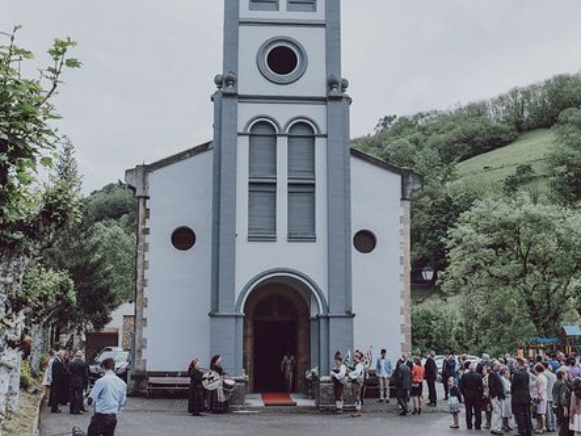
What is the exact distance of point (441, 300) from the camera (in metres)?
65.3

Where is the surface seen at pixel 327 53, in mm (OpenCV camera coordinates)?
(1251, -5605, 27202)

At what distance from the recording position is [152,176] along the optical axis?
2749cm

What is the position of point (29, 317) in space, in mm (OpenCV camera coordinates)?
(-8915, 3376, 27758)

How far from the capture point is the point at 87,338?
206 ft

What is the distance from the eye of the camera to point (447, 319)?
182ft

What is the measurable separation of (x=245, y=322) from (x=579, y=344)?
17.5 metres

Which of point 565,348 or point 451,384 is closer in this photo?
point 451,384

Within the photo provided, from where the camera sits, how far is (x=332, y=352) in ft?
82.5

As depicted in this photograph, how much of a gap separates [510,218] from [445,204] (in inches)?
1740

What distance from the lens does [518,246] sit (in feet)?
115

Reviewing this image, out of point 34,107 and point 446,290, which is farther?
point 446,290

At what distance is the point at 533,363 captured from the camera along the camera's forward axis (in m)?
24.0

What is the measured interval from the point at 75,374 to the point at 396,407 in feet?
31.3

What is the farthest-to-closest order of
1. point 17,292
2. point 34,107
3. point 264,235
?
point 264,235, point 17,292, point 34,107

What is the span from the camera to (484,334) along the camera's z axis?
3872 cm

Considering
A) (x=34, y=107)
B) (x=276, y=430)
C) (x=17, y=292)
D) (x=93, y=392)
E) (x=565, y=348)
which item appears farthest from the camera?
(x=565, y=348)

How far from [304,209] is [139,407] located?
8.12 meters

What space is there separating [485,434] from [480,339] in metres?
28.2

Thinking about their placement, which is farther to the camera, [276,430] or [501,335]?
[501,335]

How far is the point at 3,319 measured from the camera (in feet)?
39.4

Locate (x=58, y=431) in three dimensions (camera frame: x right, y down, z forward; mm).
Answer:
(-5113, 4690, 17987)

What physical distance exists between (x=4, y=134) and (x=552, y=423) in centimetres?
1669
